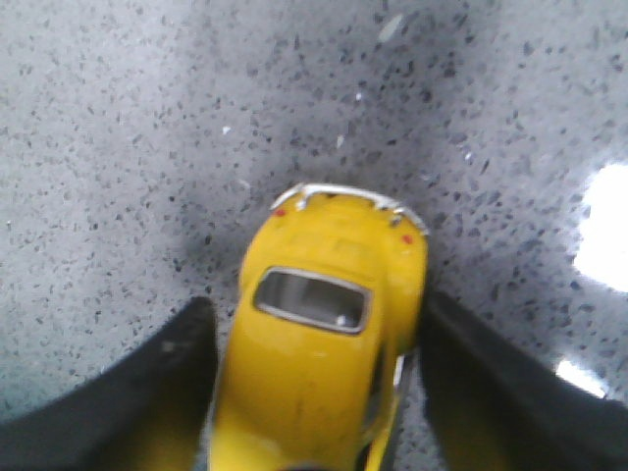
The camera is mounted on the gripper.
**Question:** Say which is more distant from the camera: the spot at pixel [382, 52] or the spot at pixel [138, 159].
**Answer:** the spot at pixel [138, 159]

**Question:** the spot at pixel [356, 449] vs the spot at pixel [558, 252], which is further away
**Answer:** the spot at pixel [558, 252]

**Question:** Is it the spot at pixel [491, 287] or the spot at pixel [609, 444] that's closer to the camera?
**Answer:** the spot at pixel [609, 444]

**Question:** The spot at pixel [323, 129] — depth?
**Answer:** 130 millimetres

